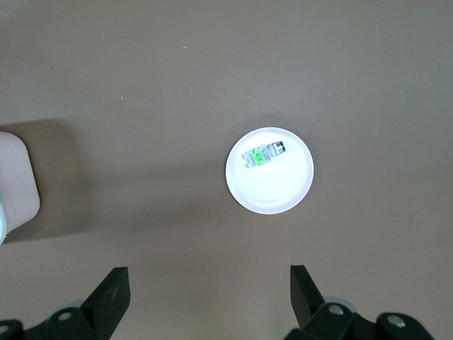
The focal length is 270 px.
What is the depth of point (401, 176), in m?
0.593
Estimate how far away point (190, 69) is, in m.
0.561
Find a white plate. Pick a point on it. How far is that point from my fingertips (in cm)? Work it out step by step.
Where the fingertips would meet: pixel (210, 270), depth ~ 16.4 cm
White plate: pixel (271, 188), depth ~ 59.7 cm
Forward = object depth - fingertip depth = 59.7 - 16.4 = 43.3 cm
Right of the fingertips ~ 10.5 cm
Down from the fingertips ~ -2.3 cm
Distance = sqrt(forward**2 + right**2 + down**2) = sqrt(43.3**2 + 10.5**2 + (-2.3)**2) = 44.6 cm
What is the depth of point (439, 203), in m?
0.601
